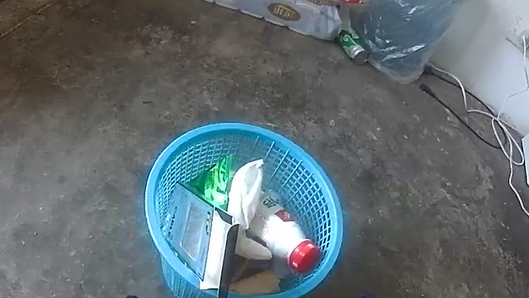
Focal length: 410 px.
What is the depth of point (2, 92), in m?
0.72
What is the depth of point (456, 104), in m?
1.19
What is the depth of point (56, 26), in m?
0.85
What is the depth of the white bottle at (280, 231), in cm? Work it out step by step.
True size: about 10.1 cm
Edge pixels: (259, 210), (315, 266)
Size in pixels = sqrt((315 - 259)^2 + (266 - 210)^2) = 79 px
Distance = focal length * true size / size in pixels = 410 * 10.1 / 79 = 52.4 cm
